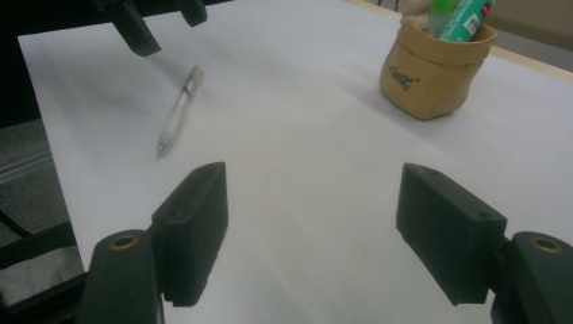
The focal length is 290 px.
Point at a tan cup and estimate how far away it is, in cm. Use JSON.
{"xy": [434, 74], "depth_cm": 25.0}
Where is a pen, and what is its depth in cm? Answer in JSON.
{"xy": [180, 111], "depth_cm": 27.4}
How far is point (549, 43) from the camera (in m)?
1.299
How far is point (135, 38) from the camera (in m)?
0.231
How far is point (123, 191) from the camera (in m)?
0.212
